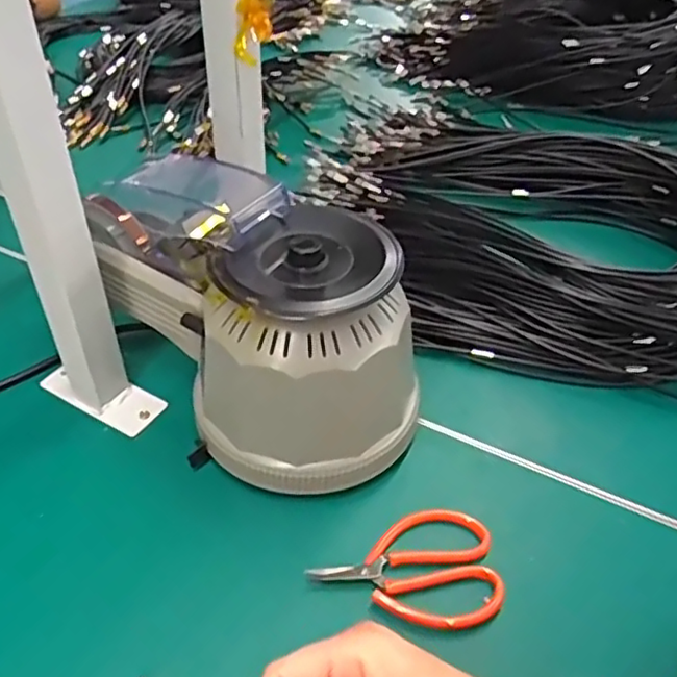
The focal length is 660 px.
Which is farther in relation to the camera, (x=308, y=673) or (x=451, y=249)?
(x=451, y=249)

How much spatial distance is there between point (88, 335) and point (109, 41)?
77.3cm

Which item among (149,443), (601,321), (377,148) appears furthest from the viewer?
(377,148)

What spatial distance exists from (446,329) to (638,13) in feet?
2.75

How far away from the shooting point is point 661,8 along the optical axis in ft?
3.33

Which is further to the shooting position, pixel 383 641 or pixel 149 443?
pixel 149 443

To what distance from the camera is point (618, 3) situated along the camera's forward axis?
110.8cm

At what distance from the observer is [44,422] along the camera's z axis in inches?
19.31

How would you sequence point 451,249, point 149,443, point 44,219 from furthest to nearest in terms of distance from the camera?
point 451,249, point 149,443, point 44,219

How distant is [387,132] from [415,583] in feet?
1.99

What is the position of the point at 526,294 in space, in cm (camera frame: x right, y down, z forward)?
(15.9, -3.7, 55.5)

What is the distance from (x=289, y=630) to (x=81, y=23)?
114.3 cm

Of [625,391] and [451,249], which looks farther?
[451,249]

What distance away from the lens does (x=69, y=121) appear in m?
0.86

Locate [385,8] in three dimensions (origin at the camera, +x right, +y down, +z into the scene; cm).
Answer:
(9.7, -67.7, 134.6)

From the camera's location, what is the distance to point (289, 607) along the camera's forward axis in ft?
1.34

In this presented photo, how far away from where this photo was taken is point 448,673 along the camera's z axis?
0.27 meters

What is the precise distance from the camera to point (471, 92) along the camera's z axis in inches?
38.12

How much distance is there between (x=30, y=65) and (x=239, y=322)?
0.571 feet

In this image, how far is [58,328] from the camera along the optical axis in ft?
1.47

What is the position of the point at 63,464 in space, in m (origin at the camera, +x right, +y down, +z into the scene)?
(-0.196, 0.089, 0.466)

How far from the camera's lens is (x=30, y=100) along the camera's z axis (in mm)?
347

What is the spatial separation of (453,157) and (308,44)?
580 millimetres
